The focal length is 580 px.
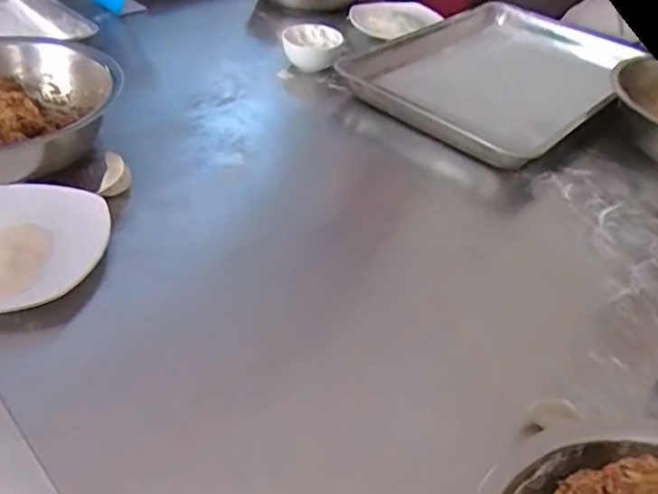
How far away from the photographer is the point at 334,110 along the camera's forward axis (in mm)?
922

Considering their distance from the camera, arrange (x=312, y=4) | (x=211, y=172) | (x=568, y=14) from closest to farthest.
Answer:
(x=211, y=172) → (x=312, y=4) → (x=568, y=14)

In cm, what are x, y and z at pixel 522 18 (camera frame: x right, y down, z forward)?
(38.4, -45.3, 115.1)

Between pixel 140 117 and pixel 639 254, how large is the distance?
2.276 feet

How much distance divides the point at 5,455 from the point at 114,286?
706 mm

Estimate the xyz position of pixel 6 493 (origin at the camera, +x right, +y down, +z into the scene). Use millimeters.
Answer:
(-570, 435, 1031)

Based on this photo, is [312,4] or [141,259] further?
[312,4]

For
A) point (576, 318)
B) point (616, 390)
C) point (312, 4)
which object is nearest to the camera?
point (616, 390)

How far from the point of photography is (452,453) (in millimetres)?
477

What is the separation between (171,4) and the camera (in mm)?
1223

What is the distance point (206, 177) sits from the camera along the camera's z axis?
728mm

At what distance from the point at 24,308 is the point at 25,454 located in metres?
0.69

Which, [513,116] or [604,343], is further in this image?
[513,116]

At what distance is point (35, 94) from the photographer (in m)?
0.80

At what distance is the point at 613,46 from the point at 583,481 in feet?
3.23

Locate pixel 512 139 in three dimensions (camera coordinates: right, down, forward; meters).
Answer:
(0.282, -0.166, 0.900)

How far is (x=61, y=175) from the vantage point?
0.73 m

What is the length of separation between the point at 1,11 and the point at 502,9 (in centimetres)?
98.0

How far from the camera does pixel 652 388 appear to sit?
54.0 cm

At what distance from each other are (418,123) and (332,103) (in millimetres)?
157

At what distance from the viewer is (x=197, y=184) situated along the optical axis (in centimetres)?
72.0

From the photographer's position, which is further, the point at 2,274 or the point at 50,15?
the point at 50,15

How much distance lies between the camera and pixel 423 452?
1.571 ft
